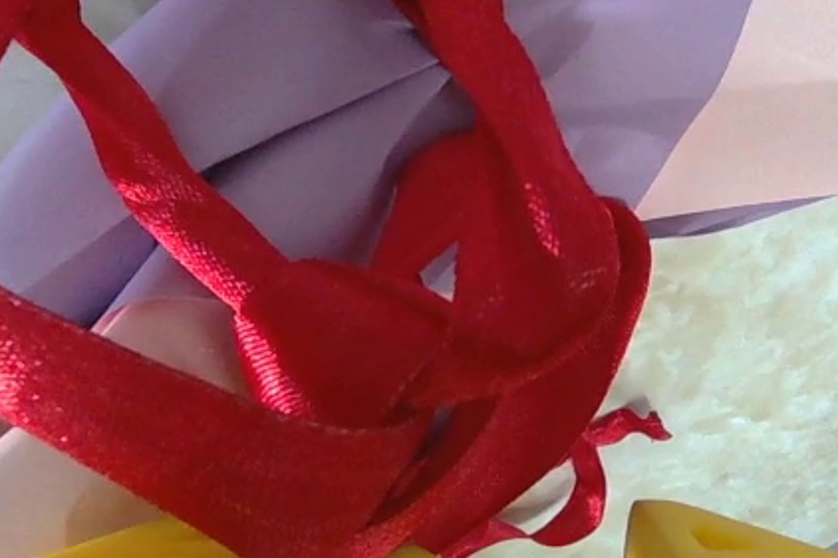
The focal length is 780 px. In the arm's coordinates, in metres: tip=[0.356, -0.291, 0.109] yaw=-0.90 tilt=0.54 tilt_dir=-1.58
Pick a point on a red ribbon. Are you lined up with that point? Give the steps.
Red ribbon: at (310, 471)
Where the gripper would land: (432, 479)
Error right in the image ~ -0.015 m
Error up in the image ~ 0.018 m
Image right, in the arm's axes = (cos(yaw), sin(yaw)) = (cos(-0.90), sin(-0.90)) = (0.622, -0.783)
Image up, in the arm's axes = (-sin(yaw), cos(yaw)) = (0.783, 0.622)
Move = error right * image right + error up * image up = -0.015 * (0.622, -0.783) + 0.018 * (0.783, 0.622) = (0.005, 0.023) m
New position = tip + move = (0.356, -0.291) + (0.005, 0.023) = (0.361, -0.268) m
Length of the move = sqrt(0.005**2 + 0.023**2) = 0.024 m
Lined up (within 0.02 m)? 0.024 >= 0.02, so no
